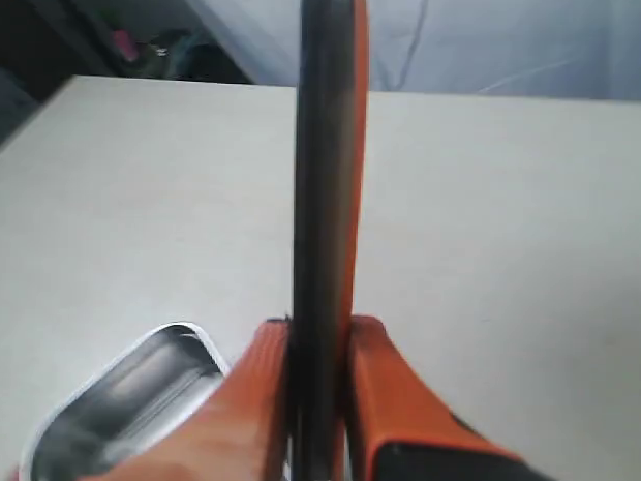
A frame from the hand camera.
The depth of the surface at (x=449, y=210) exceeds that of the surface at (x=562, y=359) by 97 millimeters.
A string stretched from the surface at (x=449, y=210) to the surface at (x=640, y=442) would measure 211 millimeters.
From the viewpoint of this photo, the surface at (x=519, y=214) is 410 millimeters away.
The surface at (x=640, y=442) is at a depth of 303 millimeters.
